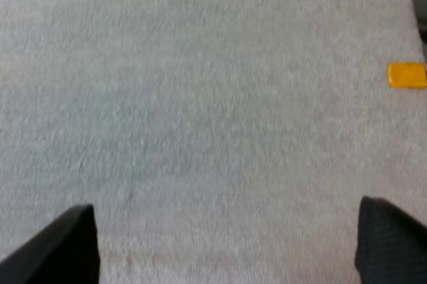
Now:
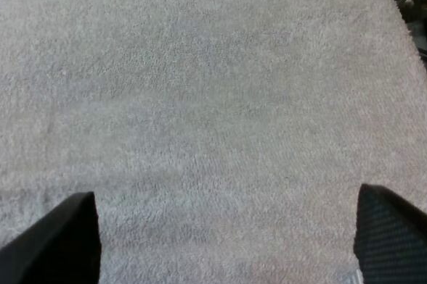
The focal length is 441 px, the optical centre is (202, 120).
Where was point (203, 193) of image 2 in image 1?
[255, 276]
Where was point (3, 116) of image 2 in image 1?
[92, 179]
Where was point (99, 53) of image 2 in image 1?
[171, 128]
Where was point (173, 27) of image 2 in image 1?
[235, 109]
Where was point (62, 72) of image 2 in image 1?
[140, 142]
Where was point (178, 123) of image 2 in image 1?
[236, 207]
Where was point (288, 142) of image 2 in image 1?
[328, 240]
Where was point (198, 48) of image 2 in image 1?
[256, 134]
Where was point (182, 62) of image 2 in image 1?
[242, 147]
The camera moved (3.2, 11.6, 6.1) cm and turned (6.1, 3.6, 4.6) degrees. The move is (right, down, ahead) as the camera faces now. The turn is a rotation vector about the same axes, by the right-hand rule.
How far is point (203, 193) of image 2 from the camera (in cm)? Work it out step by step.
In image 1: (255, 276)
Lens distortion: small
Corrected for the turn = (255, 276) rotated by (-6.1, -3.6, -4.6) degrees = (244, 326)
Disparity in y = 326 - 193 = 133 px
Pixels from centre = 326 - 120 = 206 px
Depth = (focal length × move down - pixels from centre × move ahead) / disparity = (441 × 11.6 - 206 × 6.1) / 133 = (5115.6 - 1256.6) / 133 = 3859 / 133 = 29.0 cm
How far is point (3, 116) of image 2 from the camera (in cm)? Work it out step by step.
In image 1: (92, 179)
Lens distortion: small
Corrected for the turn = (92, 179) rotated by (-6.1, -3.6, -4.6) degrees = (67, 239)
Disparity in y = 239 - 116 = 123 px
Pixels from centre = 239 - 120 = 119 px
Depth = (focal length × move down - pixels from centre × move ahead) / disparity = (441 × 11.6 - 119 × 6.1) / 123 = (5115.6 - 725.9) / 123 = 4389.7 / 123 = 35.7 cm
